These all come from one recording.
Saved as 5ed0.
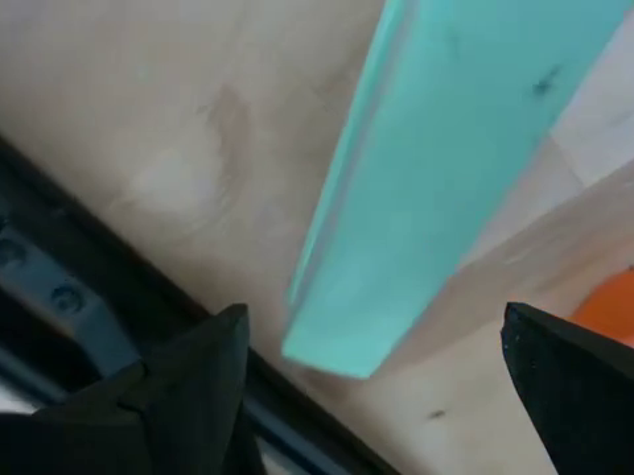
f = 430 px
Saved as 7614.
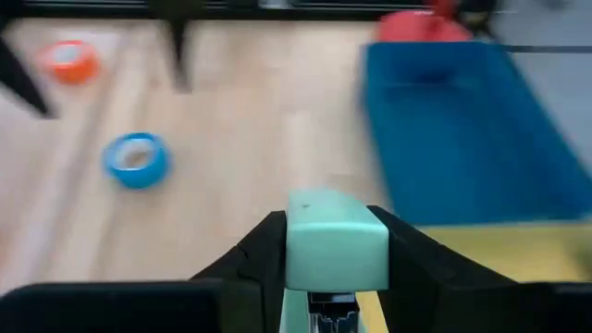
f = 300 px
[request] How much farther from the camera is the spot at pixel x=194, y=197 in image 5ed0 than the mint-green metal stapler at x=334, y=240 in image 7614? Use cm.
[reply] 6
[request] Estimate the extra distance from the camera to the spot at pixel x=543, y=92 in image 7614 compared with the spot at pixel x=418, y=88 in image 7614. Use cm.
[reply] 143
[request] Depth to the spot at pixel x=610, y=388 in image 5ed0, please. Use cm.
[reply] 7
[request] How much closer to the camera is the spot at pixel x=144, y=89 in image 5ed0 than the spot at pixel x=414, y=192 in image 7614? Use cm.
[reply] 23
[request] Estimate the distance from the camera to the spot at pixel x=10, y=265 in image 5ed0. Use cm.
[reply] 13
